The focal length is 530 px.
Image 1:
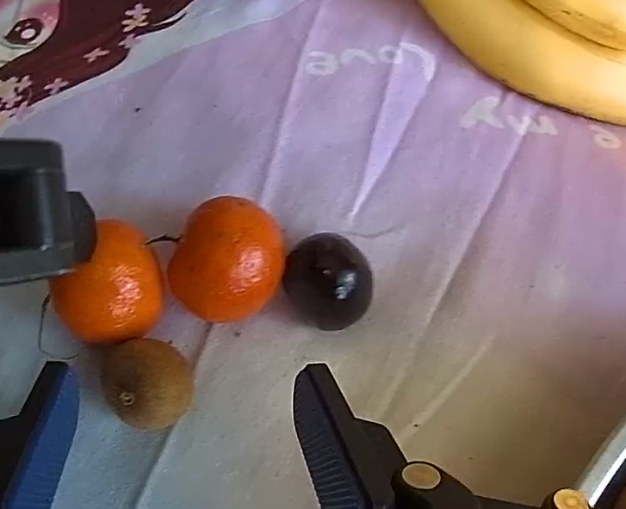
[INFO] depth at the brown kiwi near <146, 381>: 5 inches.
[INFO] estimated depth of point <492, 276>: 7 inches.
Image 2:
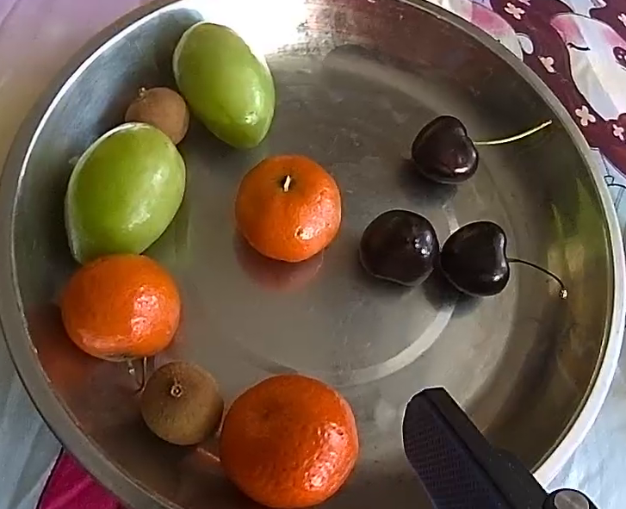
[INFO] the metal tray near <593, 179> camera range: 8 inches.
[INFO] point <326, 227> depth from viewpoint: 7 inches.
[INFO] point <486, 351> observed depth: 8 inches.
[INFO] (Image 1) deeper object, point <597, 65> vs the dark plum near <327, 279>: Point <597, 65>.
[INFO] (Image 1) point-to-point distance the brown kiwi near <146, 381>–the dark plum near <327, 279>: 2 inches.
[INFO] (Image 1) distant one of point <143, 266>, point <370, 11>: Point <370, 11>.
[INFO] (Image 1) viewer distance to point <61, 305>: 5 inches.
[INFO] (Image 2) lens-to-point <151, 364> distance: 7 inches.
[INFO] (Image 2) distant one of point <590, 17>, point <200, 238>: Point <590, 17>.
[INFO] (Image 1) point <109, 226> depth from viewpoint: 6 inches.
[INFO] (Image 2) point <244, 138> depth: 8 inches.
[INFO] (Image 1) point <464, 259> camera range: 7 inches.
